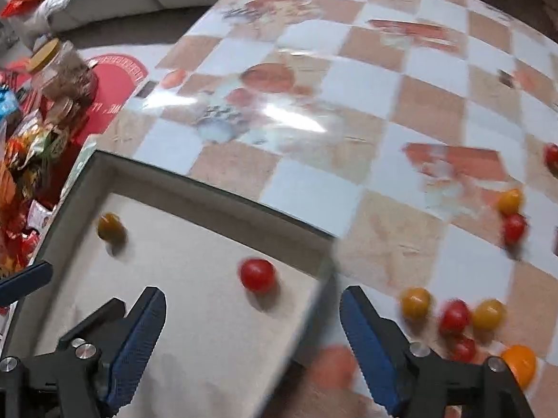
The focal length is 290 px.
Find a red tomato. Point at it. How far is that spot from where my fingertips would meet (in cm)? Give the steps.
Where the fingertips would meet: at (254, 296), depth ≈ 12.9 cm
Red tomato: at (256, 274), depth ≈ 17.2 cm
Forward = object depth − fingertip depth = 17.2 − 12.9 = 4.3 cm
Right of the fingertips ≈ 0.2 cm
Down from the fingertips ≈ -0.2 cm
Distance = √(forward² + right² + down²) = √(4.3² + 0.2² + (-0.2)²) = 4.3 cm
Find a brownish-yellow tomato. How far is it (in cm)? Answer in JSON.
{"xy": [111, 226], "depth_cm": 21.4}
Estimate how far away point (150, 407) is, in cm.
16.6
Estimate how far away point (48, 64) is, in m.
0.491
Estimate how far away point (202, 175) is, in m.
0.230
